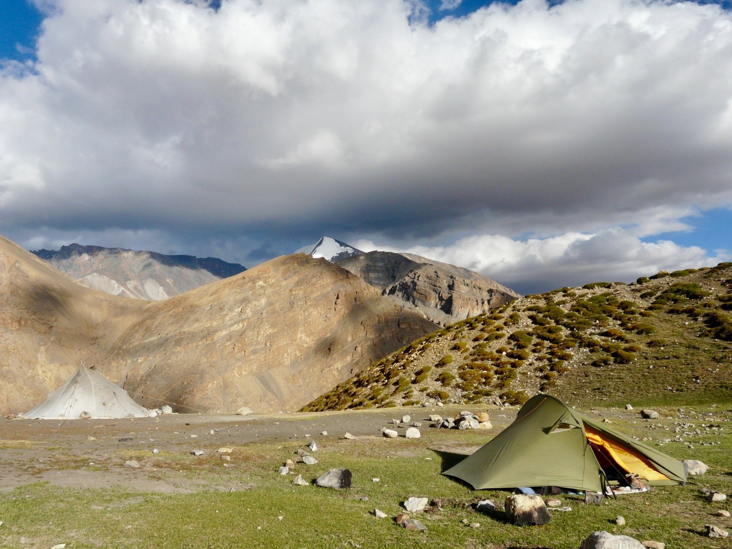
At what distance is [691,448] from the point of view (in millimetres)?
18766

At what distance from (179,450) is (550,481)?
52.8 feet

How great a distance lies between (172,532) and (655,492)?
13018 mm

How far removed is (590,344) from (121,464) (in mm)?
45971

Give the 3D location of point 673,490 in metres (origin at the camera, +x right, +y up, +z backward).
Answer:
(8.92, -6.25, -12.89)

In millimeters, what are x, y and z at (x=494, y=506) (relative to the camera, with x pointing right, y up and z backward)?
(3342, -6034, -11578)

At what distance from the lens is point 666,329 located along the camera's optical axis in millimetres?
47500

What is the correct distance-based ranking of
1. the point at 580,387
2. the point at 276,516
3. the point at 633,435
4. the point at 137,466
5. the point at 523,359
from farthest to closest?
the point at 523,359, the point at 580,387, the point at 633,435, the point at 137,466, the point at 276,516

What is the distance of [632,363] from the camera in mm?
42844

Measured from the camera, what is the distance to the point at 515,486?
42.6ft

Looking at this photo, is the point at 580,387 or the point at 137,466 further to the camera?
the point at 580,387

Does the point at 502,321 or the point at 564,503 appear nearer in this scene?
the point at 564,503

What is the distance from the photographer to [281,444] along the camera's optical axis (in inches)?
866

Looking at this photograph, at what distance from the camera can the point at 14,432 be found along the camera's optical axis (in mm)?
28906

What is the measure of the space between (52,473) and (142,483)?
3.75m

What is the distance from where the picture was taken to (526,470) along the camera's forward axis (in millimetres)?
13203

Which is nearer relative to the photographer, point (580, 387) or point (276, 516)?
point (276, 516)

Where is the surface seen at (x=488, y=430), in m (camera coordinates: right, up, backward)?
(7.12, -9.06, -25.86)

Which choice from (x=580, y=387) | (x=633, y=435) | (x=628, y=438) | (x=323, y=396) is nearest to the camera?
(x=628, y=438)

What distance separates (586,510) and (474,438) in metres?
12.1

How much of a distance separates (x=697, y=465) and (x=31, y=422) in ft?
143

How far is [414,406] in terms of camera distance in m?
41.4

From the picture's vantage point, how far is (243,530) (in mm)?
10172
